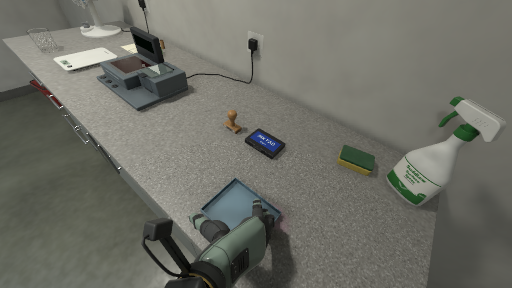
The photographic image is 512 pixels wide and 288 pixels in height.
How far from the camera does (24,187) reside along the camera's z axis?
144.3 cm

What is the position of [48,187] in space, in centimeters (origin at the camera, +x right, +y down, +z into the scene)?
(-152.4, 32.0, 145.6)

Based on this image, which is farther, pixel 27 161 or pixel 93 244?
pixel 27 161

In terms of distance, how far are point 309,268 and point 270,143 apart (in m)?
0.343

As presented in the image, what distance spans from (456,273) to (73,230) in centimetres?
200.6

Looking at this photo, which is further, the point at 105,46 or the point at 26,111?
the point at 26,111

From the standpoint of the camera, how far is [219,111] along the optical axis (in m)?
0.751

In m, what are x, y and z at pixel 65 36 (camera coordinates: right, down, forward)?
(-1.101, -0.621, 1.146)

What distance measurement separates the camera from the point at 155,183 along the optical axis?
51.5 centimetres

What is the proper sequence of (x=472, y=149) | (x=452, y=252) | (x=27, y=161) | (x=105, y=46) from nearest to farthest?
(x=472, y=149), (x=452, y=252), (x=105, y=46), (x=27, y=161)

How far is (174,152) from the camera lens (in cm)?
59.3

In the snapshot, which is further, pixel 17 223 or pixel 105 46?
pixel 17 223

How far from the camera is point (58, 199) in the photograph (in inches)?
55.04

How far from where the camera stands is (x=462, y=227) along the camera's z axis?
0.666 metres

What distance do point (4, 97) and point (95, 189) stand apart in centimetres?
179.6

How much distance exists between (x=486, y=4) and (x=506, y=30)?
0.220 feet

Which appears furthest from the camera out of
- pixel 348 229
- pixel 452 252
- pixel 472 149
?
pixel 452 252

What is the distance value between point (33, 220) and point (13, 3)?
2.076 metres

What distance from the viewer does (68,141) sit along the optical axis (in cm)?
177.8

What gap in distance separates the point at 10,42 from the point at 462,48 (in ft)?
6.169

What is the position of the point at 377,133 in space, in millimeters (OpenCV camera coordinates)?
(417, -36, 680)

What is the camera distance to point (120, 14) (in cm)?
137.5

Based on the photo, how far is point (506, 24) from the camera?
1.311 feet
